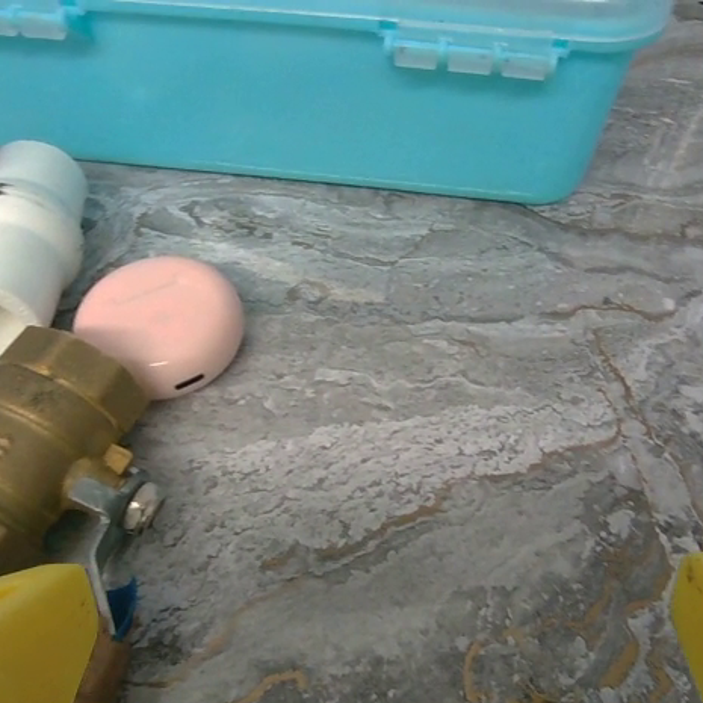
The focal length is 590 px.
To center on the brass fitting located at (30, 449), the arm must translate left.
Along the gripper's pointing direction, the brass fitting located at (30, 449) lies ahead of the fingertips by 43 mm.
